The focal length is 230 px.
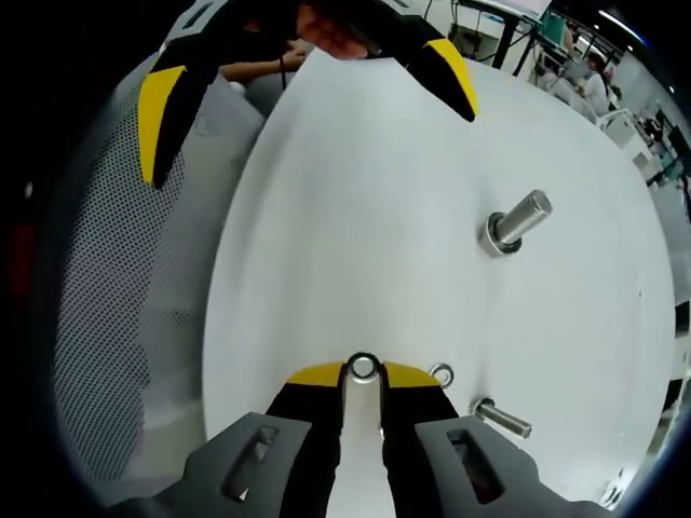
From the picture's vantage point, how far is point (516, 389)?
0.13m

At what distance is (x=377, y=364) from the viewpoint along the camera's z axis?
0.401 ft

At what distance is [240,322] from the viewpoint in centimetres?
15.3

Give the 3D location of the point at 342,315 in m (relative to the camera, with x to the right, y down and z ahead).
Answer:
(-0.008, 0.035, 0.153)

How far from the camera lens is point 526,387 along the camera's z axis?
0.13 meters

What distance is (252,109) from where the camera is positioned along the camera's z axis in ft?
0.66

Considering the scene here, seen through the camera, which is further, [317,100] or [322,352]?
[317,100]

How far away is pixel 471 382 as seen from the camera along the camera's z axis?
0.440 ft

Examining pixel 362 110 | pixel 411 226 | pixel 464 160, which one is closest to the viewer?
pixel 411 226

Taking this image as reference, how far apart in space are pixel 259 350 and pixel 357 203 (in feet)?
0.44

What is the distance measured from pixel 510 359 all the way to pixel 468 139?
0.22 m

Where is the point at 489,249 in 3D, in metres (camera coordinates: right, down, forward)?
(0.106, -0.011, 0.157)

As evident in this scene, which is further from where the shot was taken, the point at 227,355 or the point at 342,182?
the point at 342,182

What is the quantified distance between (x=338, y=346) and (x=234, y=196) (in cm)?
16.1

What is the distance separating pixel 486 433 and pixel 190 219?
0.779 feet

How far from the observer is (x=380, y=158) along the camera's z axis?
0.19m

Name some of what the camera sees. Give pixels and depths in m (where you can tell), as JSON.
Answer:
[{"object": "loose washer", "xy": [442, 376]}, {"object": "slim small bolt", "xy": [502, 419], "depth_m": 0.093}, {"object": "large bolt", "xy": [518, 221], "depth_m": 0.121}]

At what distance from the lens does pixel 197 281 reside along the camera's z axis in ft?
0.58
